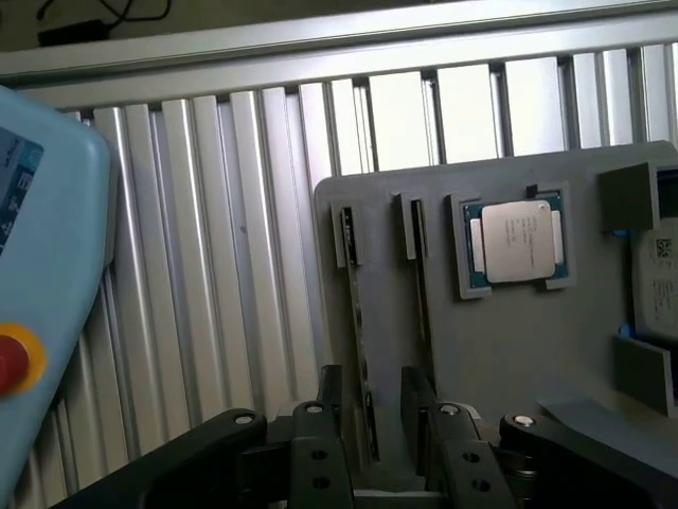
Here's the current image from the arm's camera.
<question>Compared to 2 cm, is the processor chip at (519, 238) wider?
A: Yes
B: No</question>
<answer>A: Yes</answer>
